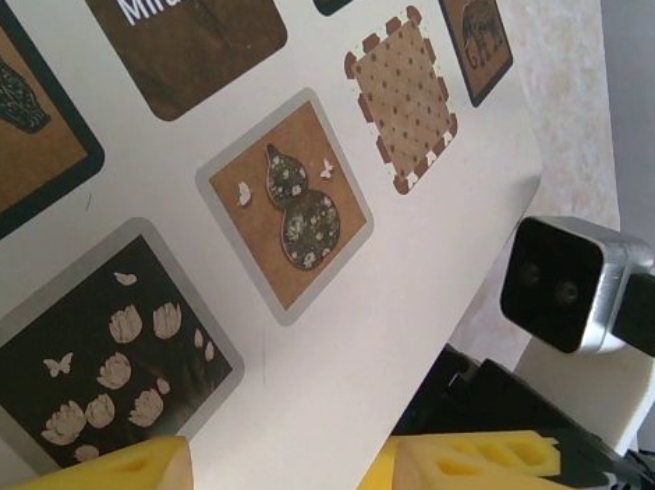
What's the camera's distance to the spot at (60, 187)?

0.081 meters

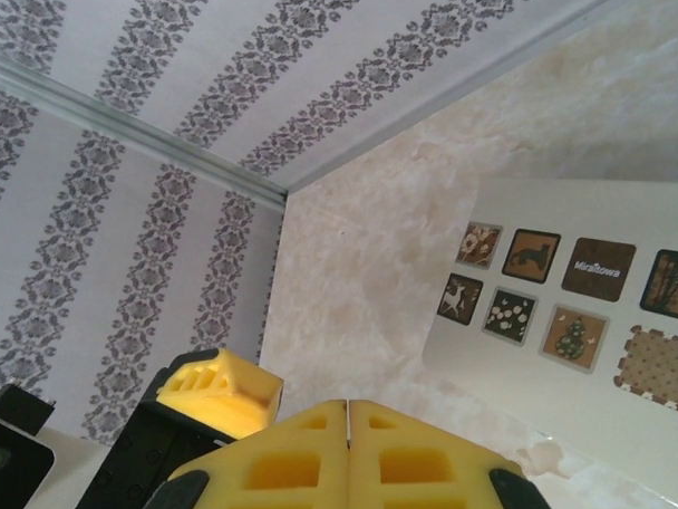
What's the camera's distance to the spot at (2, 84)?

0.681 meters

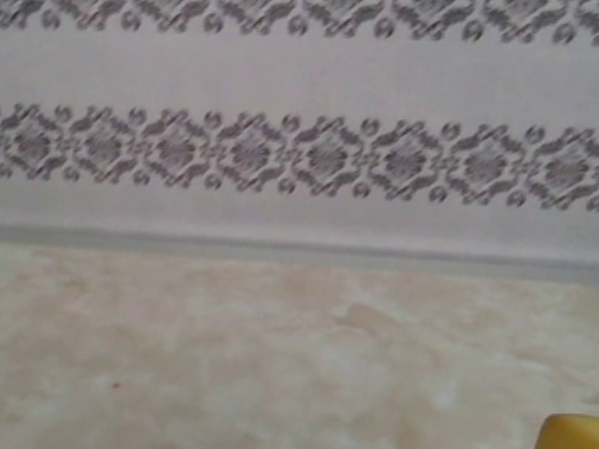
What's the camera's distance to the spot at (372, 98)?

0.500 meters

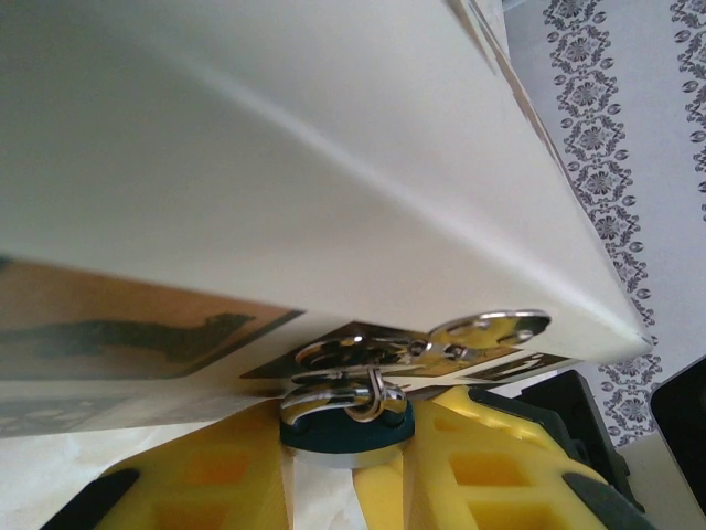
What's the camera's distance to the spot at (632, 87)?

0.535 meters

